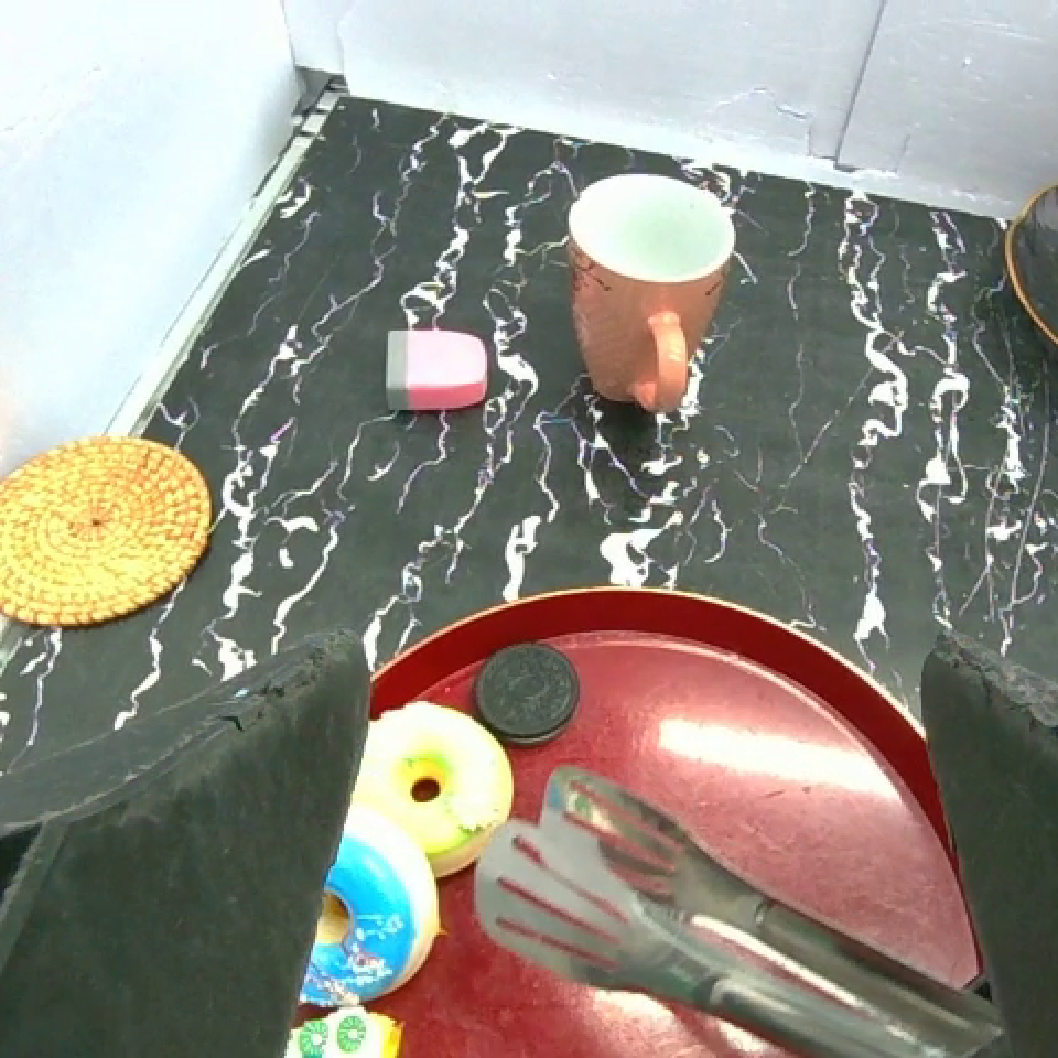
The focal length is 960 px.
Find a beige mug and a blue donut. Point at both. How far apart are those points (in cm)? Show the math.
Beige mug: pixel (651, 230), depth: about 46.9 cm
Blue donut: pixel (366, 959), depth: about 32.0 cm
Difference in the image plane: about 30.9 cm
Depth difference = 46.9 - 32.0 = 14.9 cm
Total distance = sqrt(difference in the image plane^2 + depth difference^2) = sqrt(30.9^2 + 14.9^2) = 34.3 cm
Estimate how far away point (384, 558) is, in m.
0.46
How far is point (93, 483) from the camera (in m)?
0.46
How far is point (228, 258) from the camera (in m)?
0.57
